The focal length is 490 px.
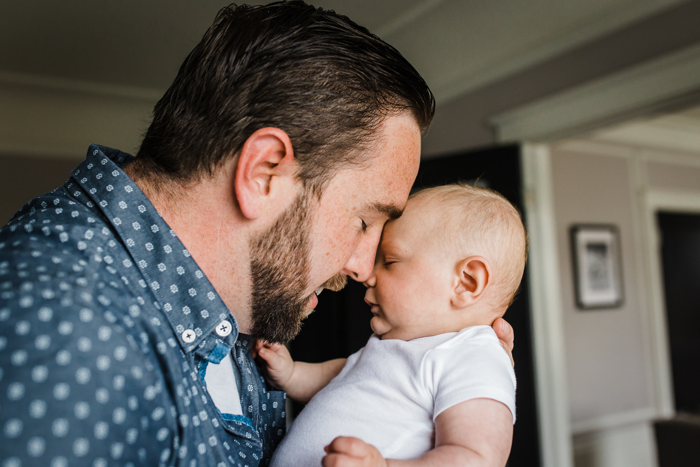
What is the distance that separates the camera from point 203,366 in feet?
2.02

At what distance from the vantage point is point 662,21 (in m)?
2.32

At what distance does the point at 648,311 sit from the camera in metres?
4.91

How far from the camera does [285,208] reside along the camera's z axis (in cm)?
67

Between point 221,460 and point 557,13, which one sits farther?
point 557,13

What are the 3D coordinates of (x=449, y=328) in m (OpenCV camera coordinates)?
(0.16, 0.16, 0.81)

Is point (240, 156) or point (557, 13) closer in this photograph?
point (240, 156)

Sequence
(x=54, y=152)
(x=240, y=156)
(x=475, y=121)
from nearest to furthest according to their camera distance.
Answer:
(x=240, y=156), (x=475, y=121), (x=54, y=152)

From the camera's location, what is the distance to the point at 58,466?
0.37 meters

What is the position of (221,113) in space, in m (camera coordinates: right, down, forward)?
(-0.17, -0.16, 0.65)

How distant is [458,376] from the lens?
68 cm

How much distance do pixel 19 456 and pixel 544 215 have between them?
2.81 metres

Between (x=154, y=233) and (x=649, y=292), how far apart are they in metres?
5.42

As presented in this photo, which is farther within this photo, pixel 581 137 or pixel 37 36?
pixel 581 137

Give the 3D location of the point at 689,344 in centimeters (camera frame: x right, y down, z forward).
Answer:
(350, 114, 506)

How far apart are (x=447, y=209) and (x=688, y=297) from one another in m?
5.51

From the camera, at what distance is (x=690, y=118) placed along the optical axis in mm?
5051

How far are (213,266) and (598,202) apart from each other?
4977 millimetres

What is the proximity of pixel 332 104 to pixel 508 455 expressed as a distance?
525mm

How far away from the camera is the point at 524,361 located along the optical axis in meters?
2.44

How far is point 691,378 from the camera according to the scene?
5.04m

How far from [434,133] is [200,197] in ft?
10.0

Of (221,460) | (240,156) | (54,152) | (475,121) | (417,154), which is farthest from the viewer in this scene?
(54,152)
